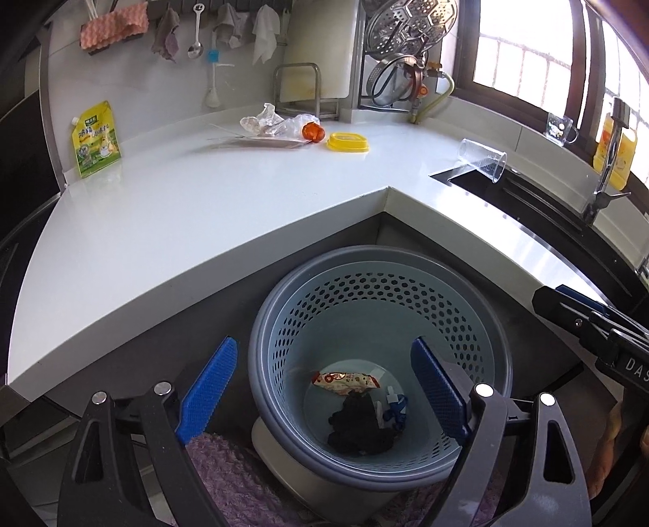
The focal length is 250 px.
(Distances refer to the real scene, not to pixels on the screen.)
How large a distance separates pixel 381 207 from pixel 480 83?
0.828m

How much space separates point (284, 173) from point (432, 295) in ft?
0.821

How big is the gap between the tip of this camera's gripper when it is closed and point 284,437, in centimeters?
9.5

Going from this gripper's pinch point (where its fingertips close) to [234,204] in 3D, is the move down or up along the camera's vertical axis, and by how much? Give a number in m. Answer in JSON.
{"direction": "up", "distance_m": 0.103}

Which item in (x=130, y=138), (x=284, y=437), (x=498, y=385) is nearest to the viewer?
(x=284, y=437)

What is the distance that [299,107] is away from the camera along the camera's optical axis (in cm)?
60.2

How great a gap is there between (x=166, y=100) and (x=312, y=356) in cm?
71.2

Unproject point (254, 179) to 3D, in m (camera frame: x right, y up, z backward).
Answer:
(-0.086, 0.113, -0.283)

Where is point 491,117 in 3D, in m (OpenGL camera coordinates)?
(0.513, 0.475, -0.529)

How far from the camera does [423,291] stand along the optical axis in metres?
0.319

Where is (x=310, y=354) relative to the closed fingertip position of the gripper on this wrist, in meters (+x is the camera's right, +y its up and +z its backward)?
(-0.023, -0.095, -0.242)

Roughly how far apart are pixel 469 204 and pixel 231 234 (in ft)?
0.939

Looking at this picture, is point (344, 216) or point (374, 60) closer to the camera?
point (344, 216)

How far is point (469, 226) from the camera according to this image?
0.239 meters

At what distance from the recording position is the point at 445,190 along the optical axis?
0.300 metres

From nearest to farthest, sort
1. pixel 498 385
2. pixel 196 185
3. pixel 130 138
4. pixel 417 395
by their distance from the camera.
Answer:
1. pixel 498 385
2. pixel 196 185
3. pixel 417 395
4. pixel 130 138

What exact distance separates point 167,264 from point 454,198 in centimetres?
33.2

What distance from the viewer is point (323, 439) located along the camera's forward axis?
0.350 metres

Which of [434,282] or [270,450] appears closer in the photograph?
[434,282]

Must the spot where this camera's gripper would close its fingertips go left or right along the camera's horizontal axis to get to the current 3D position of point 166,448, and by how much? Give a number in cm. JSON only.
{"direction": "left", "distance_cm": 4.1}

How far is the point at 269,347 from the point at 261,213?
0.126 meters

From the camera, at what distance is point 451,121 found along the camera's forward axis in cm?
63.8

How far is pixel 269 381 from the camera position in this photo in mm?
190

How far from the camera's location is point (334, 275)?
303mm

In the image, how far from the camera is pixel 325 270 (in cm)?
29.1

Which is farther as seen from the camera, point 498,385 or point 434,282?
point 434,282

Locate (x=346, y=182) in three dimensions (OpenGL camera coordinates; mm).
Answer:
(26, 106, -284)
